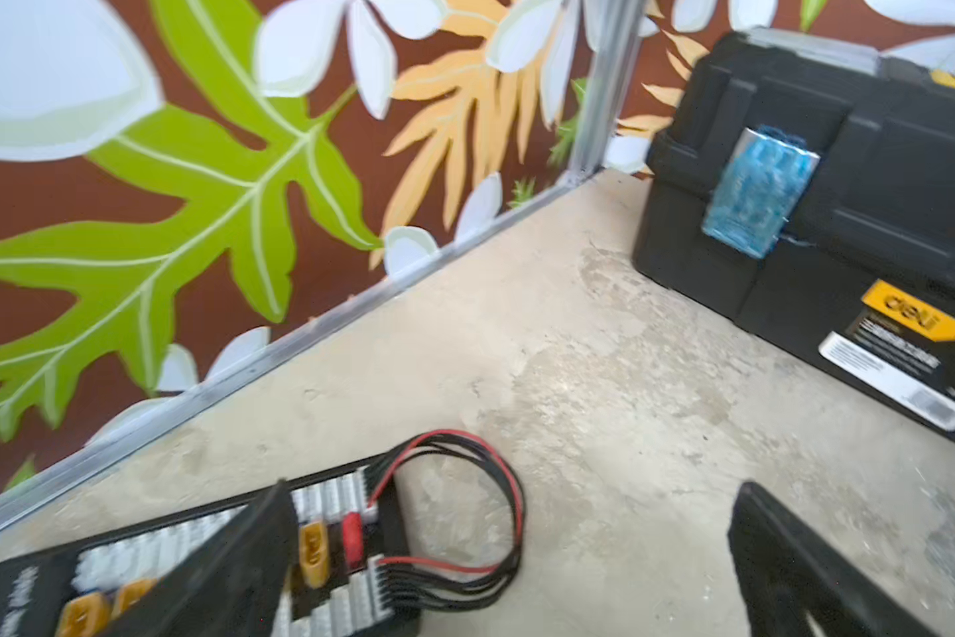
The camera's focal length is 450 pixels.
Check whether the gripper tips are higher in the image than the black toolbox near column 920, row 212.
No

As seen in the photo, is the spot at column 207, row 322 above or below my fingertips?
Above

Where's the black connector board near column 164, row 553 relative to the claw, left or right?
Left

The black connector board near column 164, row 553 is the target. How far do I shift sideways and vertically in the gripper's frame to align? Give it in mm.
Left 132 millimeters, then down 79 millimeters

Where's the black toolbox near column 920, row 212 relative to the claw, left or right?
Right

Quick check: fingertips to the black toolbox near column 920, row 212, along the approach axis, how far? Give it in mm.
179 millimeters

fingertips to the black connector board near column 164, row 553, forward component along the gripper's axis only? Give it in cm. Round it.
4 centimeters

